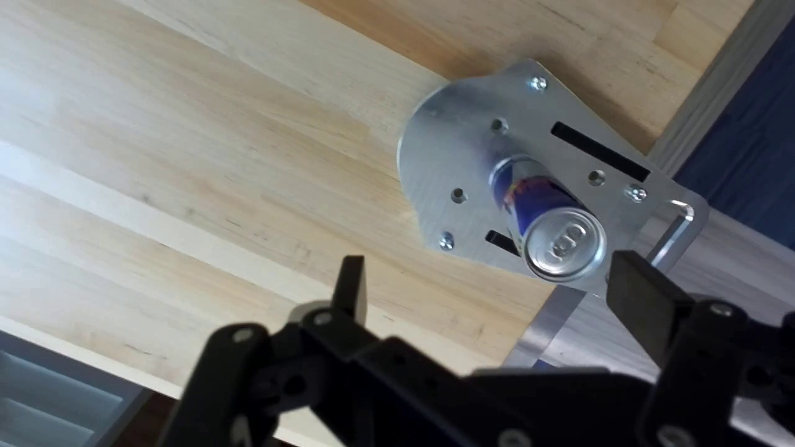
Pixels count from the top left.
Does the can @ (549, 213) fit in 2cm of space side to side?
Nope
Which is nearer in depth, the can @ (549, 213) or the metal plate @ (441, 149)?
The can
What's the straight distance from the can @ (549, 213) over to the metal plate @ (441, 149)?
14.2cm
